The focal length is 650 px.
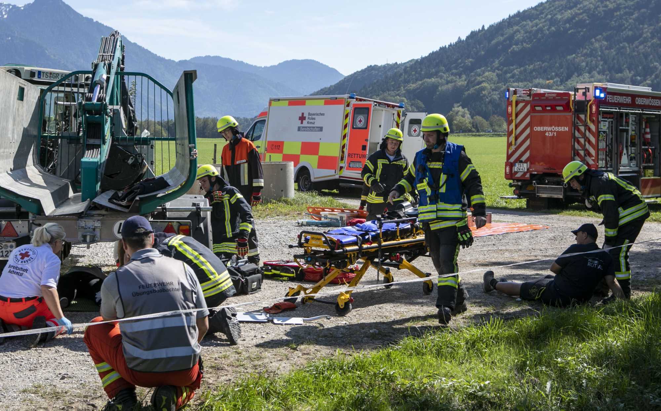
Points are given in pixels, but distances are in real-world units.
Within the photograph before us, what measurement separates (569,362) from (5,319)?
4.11 m

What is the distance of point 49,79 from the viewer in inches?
311

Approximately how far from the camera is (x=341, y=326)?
5488 millimetres

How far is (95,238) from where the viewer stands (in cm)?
577

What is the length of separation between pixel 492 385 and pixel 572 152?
1176 centimetres

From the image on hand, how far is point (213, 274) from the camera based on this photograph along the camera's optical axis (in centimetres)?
446

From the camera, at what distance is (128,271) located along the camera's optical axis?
11.2 feet

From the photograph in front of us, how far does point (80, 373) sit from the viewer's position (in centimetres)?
430

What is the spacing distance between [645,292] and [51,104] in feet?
22.3

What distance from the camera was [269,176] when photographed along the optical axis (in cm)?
1506

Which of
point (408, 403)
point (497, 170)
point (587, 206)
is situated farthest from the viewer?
point (497, 170)

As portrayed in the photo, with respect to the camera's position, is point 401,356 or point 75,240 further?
point 75,240

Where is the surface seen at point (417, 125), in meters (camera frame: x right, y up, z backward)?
(2.46, 2.27, -18.42)

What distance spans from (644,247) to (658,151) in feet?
24.4

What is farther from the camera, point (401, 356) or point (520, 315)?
point (520, 315)

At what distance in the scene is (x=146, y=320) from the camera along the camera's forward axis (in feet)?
11.1

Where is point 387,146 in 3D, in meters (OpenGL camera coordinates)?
(0.78, 0.79, -8.85)

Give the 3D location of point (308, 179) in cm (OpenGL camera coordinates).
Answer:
(-63, 72, -1841)

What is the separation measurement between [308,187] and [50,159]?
1116 cm

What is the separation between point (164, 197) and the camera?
608 cm

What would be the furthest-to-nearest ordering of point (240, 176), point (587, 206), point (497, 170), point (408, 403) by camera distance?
point (497, 170)
point (587, 206)
point (240, 176)
point (408, 403)

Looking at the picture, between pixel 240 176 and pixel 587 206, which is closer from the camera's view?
pixel 240 176

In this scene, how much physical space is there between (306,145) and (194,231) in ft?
38.5
